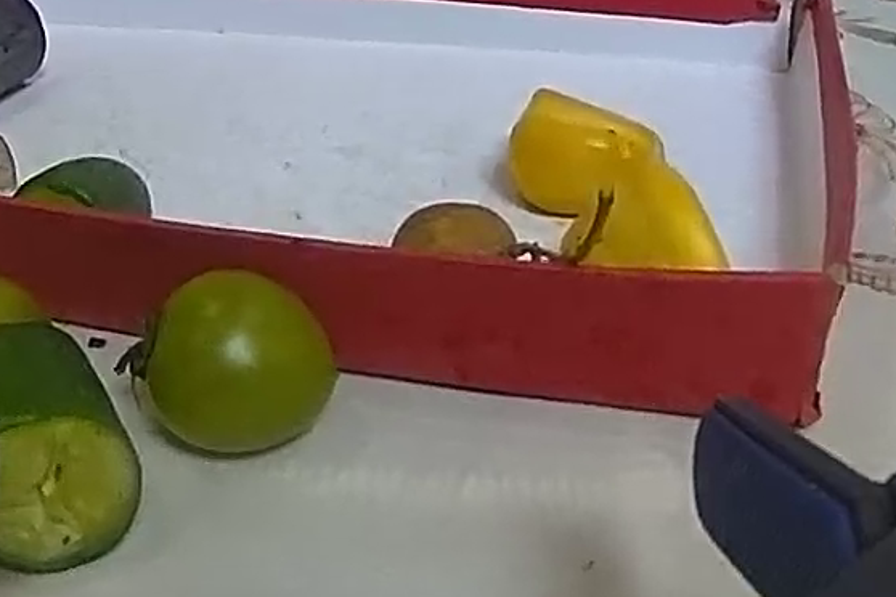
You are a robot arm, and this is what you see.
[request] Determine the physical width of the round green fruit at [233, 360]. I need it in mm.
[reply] Somewhere near 35 millimetres.
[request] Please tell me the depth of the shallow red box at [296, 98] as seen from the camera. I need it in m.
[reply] I'd estimate 0.371 metres.
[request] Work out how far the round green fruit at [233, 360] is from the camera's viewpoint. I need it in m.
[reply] Approximately 0.210 metres.
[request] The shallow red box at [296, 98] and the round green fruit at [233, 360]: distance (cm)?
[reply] Estimated: 16.9 centimetres.
